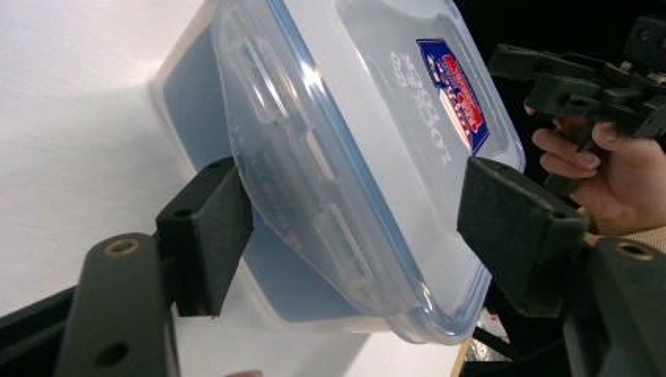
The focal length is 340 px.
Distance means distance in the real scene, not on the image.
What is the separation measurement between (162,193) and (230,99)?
0.160 feet

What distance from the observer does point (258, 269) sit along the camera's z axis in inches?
4.66

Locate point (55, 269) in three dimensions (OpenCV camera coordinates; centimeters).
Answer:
(-7.1, 2.1, 8.7)

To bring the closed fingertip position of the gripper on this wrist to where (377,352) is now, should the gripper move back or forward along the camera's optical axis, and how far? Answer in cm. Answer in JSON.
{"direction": "forward", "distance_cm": 5.4}

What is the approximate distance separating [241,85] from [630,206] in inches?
14.32

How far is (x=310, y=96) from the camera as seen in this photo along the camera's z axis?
7.8cm

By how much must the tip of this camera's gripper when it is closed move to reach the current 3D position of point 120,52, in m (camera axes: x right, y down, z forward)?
(-0.086, -0.055, 0.008)

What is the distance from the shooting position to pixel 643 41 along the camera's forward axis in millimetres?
258

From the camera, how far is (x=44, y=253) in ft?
0.28

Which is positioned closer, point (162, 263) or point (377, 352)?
point (162, 263)

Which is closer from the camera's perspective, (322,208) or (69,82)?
(322,208)

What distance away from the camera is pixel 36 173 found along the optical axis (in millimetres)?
91

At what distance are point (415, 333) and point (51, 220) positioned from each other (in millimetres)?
100

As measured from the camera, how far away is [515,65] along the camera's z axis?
0.913ft

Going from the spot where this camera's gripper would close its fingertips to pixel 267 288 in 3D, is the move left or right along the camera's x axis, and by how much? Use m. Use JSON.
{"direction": "left", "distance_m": 0.033}

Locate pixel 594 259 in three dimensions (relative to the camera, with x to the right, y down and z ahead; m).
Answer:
(0.051, 0.014, 0.065)

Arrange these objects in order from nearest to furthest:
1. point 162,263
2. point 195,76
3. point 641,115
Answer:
1. point 162,263
2. point 195,76
3. point 641,115

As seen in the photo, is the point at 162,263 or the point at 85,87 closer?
the point at 162,263

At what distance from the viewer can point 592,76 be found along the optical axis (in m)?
0.27

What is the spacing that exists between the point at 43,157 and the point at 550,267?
0.430 ft

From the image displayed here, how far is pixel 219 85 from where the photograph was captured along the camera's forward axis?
9.8 cm

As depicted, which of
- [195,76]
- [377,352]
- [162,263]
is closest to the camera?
[162,263]

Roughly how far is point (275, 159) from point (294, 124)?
11mm

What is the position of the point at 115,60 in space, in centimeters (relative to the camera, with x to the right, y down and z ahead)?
(-7.5, -4.5, 11.8)

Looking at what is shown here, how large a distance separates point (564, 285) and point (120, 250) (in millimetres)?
92

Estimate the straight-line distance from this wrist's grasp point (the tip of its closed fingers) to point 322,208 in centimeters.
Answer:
3.3

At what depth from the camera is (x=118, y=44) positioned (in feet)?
0.40
